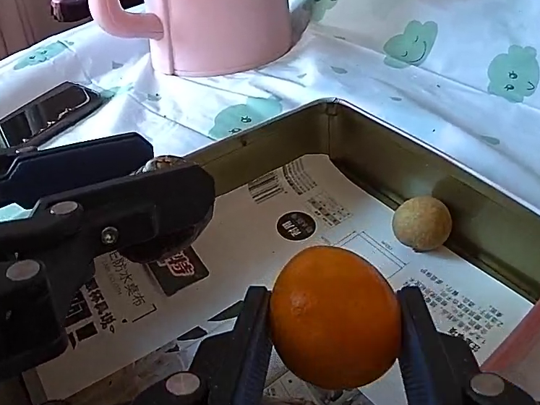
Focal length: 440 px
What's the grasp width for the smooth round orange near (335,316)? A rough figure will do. 0.03 metres
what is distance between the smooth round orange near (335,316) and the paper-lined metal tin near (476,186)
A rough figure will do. 0.10 metres
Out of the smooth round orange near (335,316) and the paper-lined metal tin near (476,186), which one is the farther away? The paper-lined metal tin
